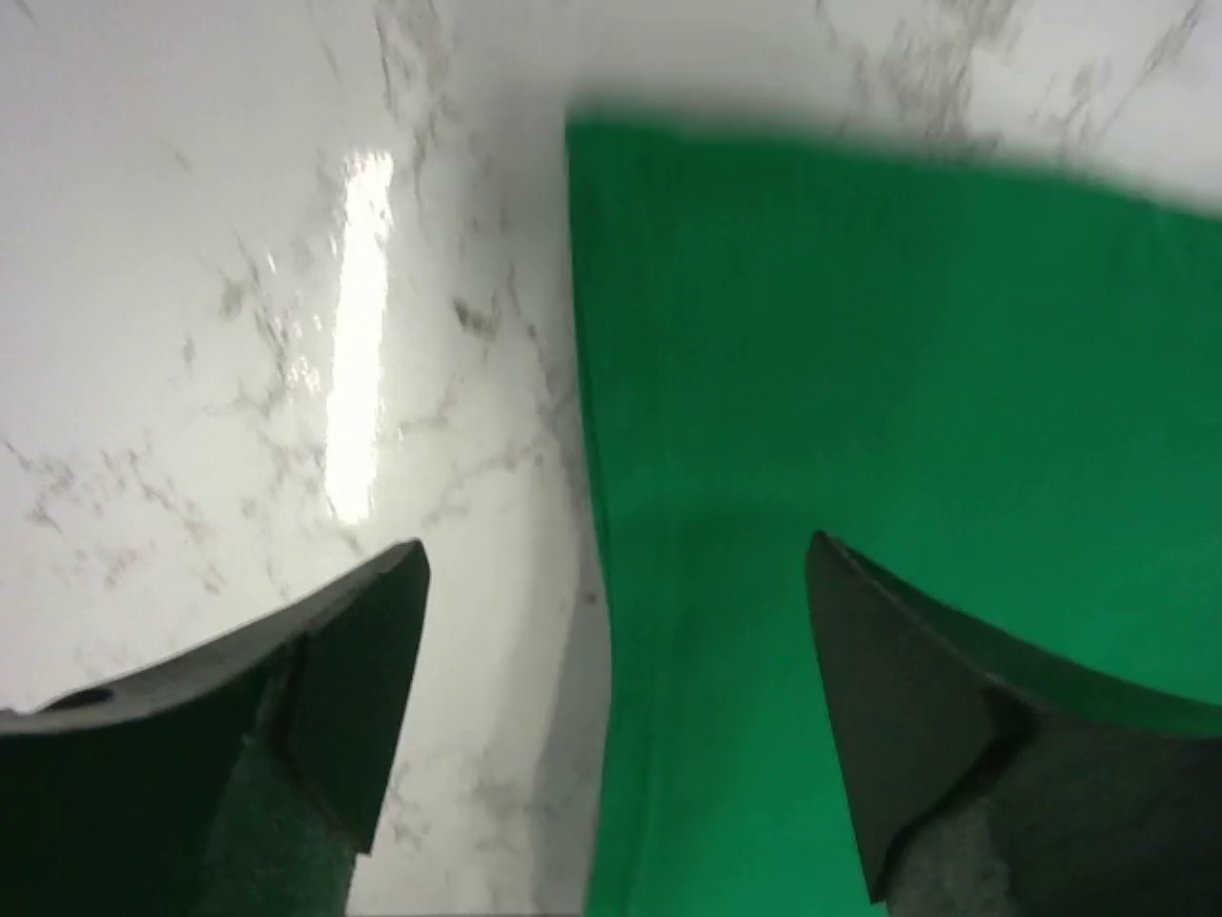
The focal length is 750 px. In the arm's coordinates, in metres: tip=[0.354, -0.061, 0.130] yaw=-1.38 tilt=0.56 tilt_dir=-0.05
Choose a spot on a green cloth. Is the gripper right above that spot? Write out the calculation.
Green cloth: at (944, 363)
Going straight down, the gripper lands at: (569, 410)
Gap right in the image ≈ 0.131 m
Gap up in the image ≈ 0.011 m
Image right, in the arm's axes = (cos(yaw), sin(yaw)) = (cos(-1.38), sin(-1.38)) = (0.190, -0.982)
Image up, in the arm's axes = (-sin(yaw), cos(yaw)) = (0.982, 0.190)
Move = gap right · image right + gap up · image up = 0.131 · (0.190, -0.982) + 0.011 · (0.982, 0.190) = (0.036, -0.127) m
New position = tip + move = (0.354, -0.061) + (0.036, -0.127) = (0.390, -0.188) m
Length of the move = √(0.036² + (-0.127)²) = 0.132 m
Lined up (within 0.02 m)? 0.132 ≥ 0.02, so no
